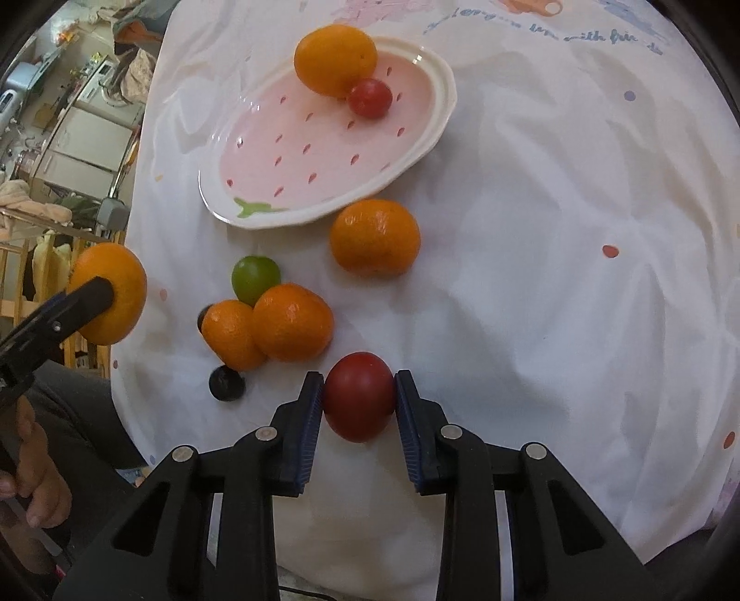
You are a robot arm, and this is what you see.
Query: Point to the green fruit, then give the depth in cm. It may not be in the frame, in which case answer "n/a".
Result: [255, 278], 15.9 cm
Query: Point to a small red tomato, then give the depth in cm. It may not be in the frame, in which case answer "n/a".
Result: [370, 98], 15.1 cm
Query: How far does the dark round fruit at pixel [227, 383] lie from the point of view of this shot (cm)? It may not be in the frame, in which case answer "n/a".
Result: About 15.7 cm.
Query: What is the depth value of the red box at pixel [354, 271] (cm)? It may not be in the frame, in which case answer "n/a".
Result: n/a
